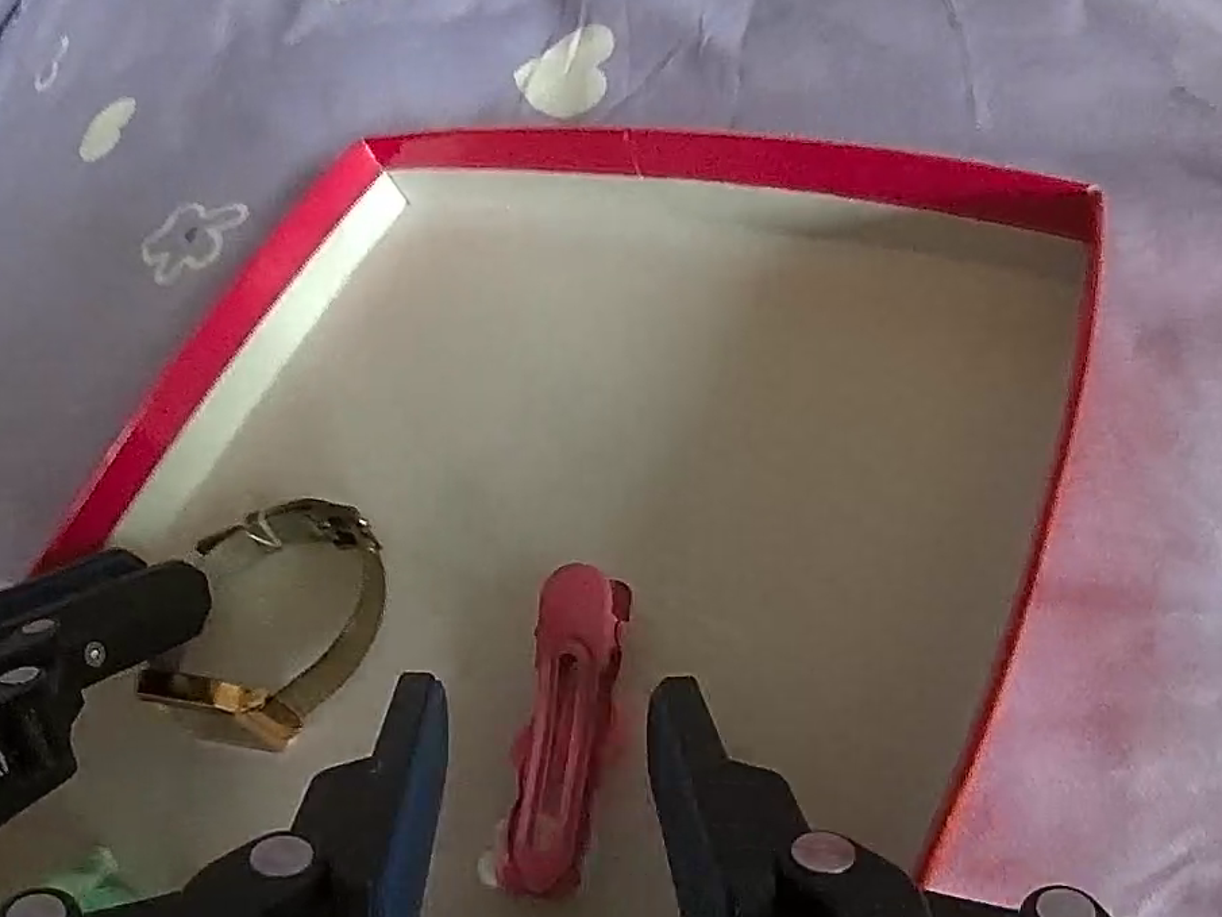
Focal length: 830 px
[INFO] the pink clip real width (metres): 0.014
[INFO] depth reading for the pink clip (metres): 0.143
